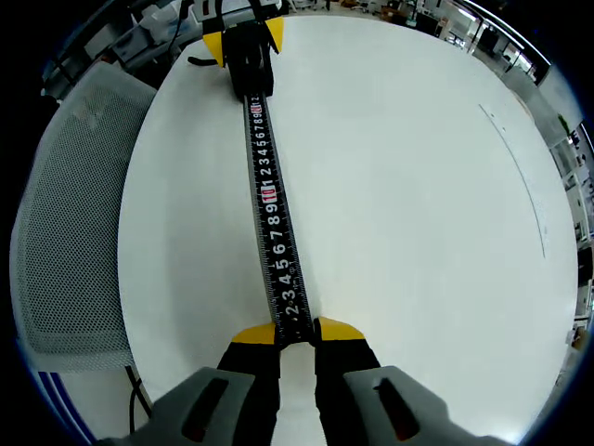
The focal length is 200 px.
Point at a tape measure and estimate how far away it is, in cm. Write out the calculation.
Position in the image: (279, 257)
Opposite edges: (256, 222), (288, 215)
Span in the image = √((288 - 256)² + (222 - 215)²) = 33 px
Physical span ≈ 2.2 cm
Distance from the camera = focal length × physical span / span in the image = 200 × 2.2 / 33 = 13.3 cm
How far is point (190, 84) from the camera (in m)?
0.205
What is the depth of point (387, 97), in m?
0.177
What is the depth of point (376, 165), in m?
0.152
